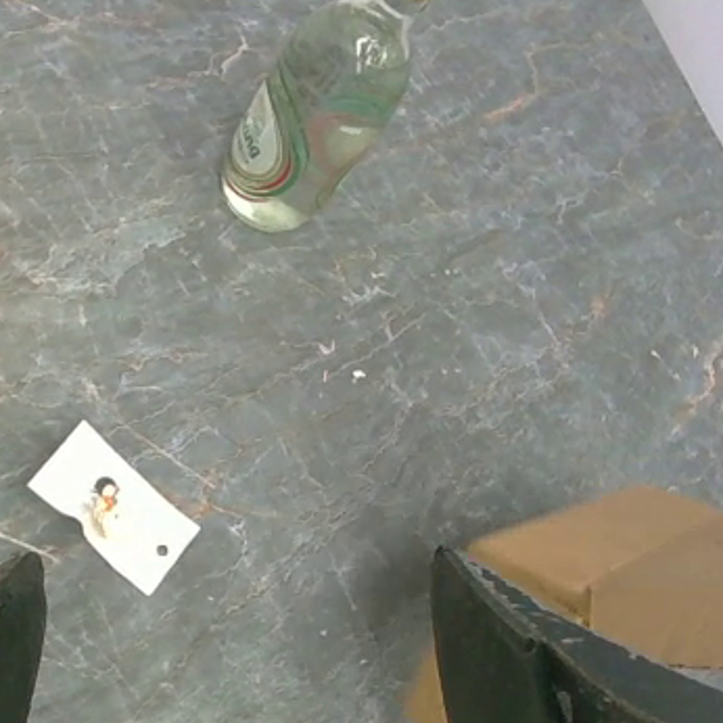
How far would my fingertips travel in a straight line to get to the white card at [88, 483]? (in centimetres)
24.9
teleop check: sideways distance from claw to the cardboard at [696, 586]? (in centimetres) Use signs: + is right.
15.5
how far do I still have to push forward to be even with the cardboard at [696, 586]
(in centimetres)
6.4
